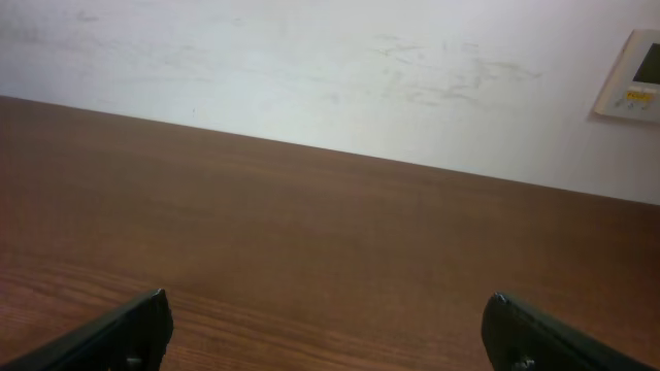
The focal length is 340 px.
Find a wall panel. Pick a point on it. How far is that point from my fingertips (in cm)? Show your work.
Where the fingertips would meet: at (326, 307), depth ~ 9.5 cm
Wall panel: at (630, 76), depth ~ 49.7 cm
Ahead = object depth - fingertip depth = 49.7 - 9.5 = 40.2 cm
Right of the fingertips ~ 45.5 cm
Down from the fingertips ~ -19.6 cm
Total distance = sqrt(ahead**2 + right**2 + down**2) = sqrt(40.2**2 + 45.5**2 + (-19.6)**2) = 63.8 cm
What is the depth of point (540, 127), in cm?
56.1
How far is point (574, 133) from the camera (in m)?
0.557
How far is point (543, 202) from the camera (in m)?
0.545
